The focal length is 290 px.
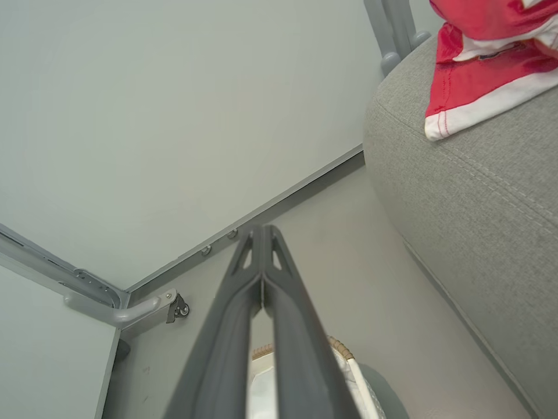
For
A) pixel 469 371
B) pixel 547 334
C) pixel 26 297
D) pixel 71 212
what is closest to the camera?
pixel 547 334

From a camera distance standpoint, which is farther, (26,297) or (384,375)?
(26,297)

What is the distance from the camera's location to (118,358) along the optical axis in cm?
77.9

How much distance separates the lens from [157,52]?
1.660 ft

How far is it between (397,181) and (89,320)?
2.579 feet

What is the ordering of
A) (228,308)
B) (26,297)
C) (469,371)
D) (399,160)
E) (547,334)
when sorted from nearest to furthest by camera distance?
1. (228,308)
2. (547,334)
3. (399,160)
4. (469,371)
5. (26,297)

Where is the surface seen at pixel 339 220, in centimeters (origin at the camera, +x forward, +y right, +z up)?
(70.1, 14.5, -2.8)

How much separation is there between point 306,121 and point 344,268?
33.4 centimetres

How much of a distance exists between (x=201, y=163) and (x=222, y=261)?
0.317m

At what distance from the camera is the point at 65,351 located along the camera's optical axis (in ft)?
1.967

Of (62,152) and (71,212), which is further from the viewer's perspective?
(71,212)

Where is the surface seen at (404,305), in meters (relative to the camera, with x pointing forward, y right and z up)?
(0.506, 0.214, -0.165)

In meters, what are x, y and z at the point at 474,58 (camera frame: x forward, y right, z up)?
(0.264, 0.174, 0.135)

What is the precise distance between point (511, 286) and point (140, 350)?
86.9 centimetres

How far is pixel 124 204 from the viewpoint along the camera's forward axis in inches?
26.81

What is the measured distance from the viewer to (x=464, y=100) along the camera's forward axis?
24.5 cm

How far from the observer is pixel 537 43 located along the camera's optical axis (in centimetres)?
19.5

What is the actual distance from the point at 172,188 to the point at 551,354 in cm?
67.5

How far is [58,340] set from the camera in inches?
23.51

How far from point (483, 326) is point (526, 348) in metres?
0.065

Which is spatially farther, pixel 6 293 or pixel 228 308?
pixel 6 293

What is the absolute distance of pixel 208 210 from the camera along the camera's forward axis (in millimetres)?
745

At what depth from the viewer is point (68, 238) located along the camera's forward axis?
0.702 m
